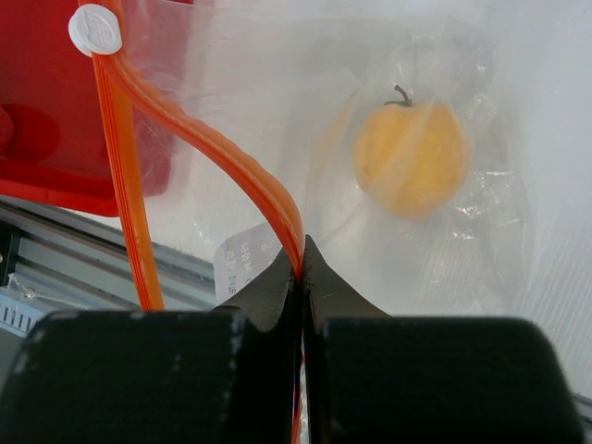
<question>how about the yellow-orange fruit located at (410, 157), is it farther than 30 inches from the camera
True or false?</question>
<answer>false</answer>
<question>How far does the camera sit from the point at (210, 41)? Tell me briefly.</question>
<answer>Somewhere near 13.2 inches.</answer>
<question>what depth is the zip-top bag located at (277, 102) at
Tell me briefly.</question>
<answer>13.1 inches or so.</answer>
